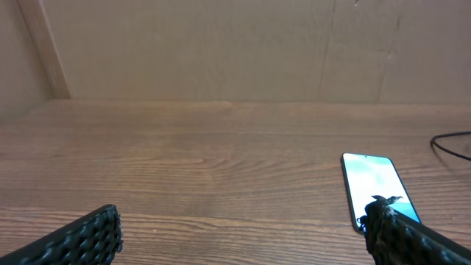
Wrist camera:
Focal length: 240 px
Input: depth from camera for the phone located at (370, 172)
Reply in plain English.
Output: Somewhere near 35.8 cm.
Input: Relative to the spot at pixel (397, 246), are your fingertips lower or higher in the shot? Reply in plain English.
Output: In the shot, the fingertips appear higher than the spot at pixel (397, 246).
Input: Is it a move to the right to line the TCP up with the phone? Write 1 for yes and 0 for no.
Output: 1
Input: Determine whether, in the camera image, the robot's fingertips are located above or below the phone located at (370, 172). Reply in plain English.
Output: The robot's fingertips appear below the phone located at (370, 172) in the camera image.
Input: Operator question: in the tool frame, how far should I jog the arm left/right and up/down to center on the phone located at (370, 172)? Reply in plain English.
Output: Go 20.2 cm right and 13.9 cm down.
